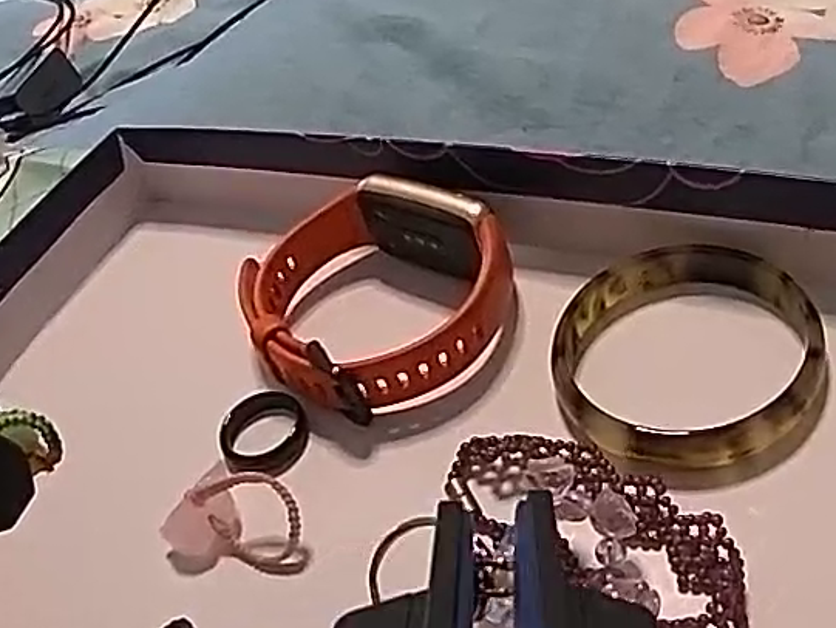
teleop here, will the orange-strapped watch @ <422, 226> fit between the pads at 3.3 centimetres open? No.
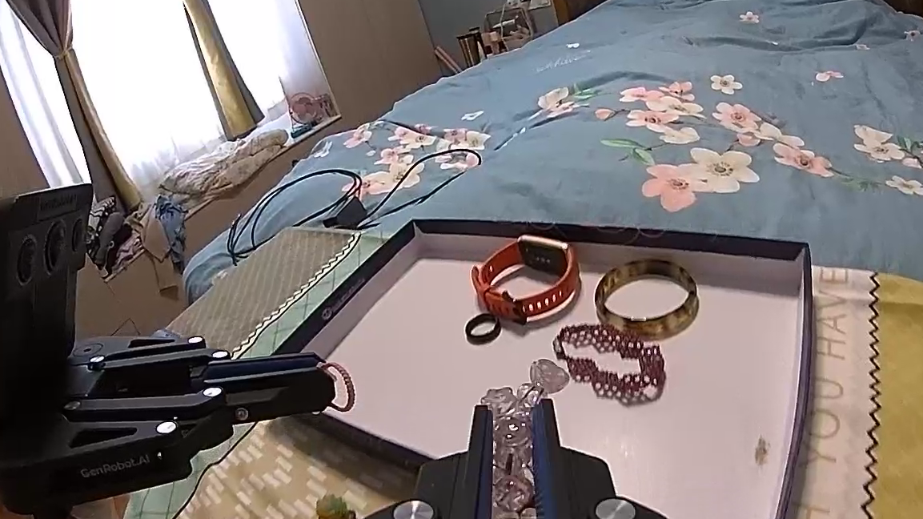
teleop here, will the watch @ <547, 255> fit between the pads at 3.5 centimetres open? No.
